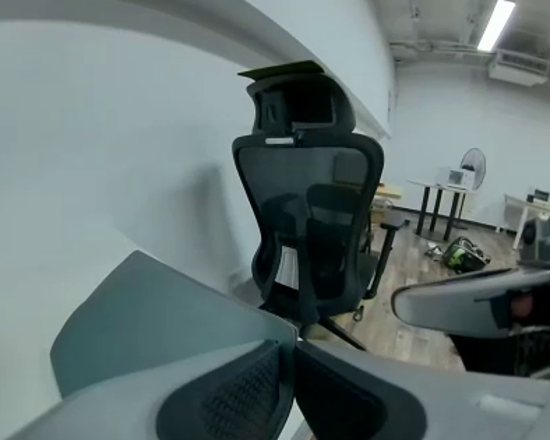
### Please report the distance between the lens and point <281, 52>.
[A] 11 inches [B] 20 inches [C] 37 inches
[C]

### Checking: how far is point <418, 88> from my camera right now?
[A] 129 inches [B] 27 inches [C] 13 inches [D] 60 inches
[A]

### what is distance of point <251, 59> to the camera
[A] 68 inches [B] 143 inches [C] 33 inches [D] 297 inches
[C]

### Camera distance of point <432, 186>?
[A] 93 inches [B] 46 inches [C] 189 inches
[A]

